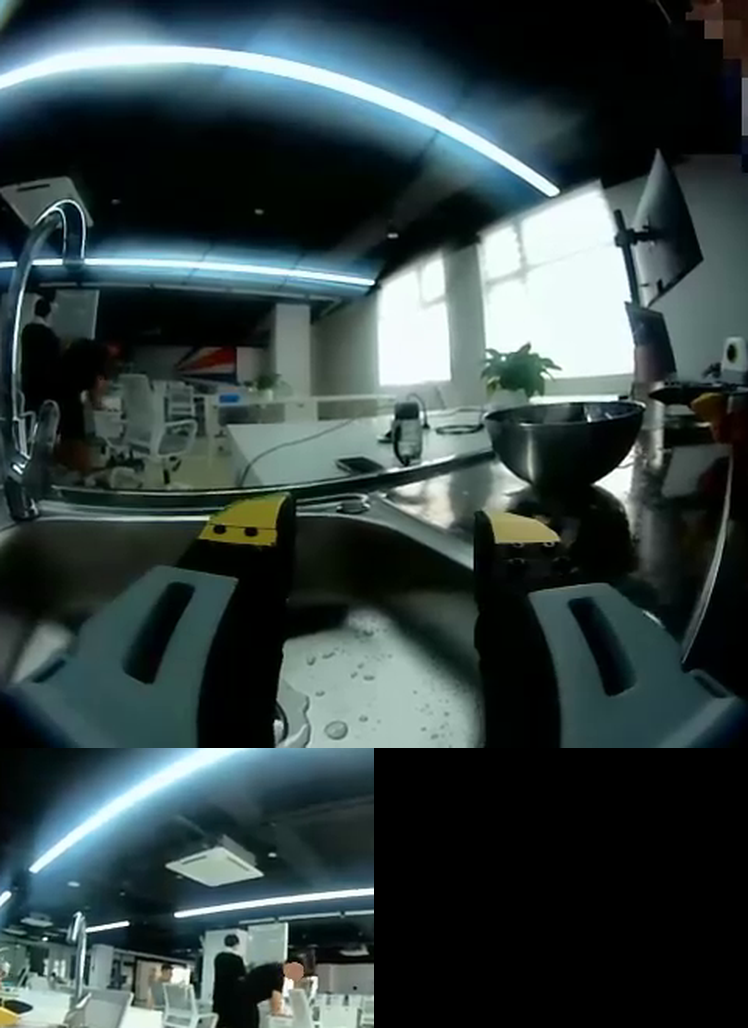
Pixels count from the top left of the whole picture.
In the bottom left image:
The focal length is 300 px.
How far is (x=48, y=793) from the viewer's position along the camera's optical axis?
110.54 inches

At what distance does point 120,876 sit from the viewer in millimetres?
4439

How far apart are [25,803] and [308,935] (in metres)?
4.852

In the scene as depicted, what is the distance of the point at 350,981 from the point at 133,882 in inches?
155.52

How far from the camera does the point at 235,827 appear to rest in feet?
10.331

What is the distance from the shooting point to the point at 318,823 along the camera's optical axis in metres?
2.806

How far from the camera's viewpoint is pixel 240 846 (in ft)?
11.338

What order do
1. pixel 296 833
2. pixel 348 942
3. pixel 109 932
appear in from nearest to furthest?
pixel 296 833 → pixel 348 942 → pixel 109 932

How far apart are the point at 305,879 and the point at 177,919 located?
7.851ft

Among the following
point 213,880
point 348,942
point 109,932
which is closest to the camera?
point 213,880

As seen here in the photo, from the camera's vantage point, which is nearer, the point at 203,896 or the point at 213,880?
the point at 213,880

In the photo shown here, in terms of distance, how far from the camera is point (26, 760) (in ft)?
7.703

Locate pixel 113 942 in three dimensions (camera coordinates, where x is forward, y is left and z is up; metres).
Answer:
(5.826, 1.475, -1.026)

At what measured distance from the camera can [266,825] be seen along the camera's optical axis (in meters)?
2.999

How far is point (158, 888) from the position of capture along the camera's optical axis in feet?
15.349

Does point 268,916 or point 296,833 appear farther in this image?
point 268,916

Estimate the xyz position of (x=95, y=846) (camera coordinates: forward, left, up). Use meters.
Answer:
(3.720, 1.153, 0.557)

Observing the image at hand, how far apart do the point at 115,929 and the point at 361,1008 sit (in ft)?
15.356

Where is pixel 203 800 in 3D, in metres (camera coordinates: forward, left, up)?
(2.815, -0.135, 0.839)

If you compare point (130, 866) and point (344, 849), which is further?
point (130, 866)

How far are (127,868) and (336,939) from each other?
371.5cm

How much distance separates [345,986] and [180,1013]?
313.2 cm

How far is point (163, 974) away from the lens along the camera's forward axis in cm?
531.0
